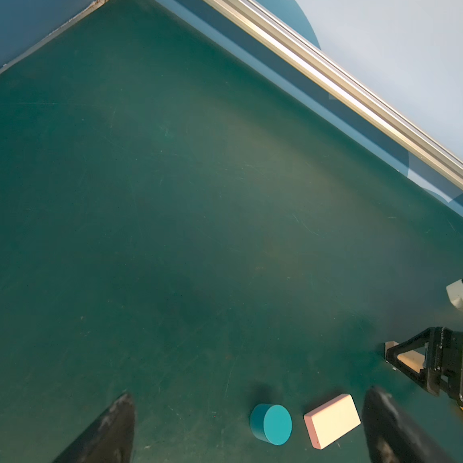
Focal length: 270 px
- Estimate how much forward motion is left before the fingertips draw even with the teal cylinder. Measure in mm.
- approx. 88 millimeters
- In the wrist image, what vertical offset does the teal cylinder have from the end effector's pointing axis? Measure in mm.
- down 157 millimeters
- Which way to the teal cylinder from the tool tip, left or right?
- right
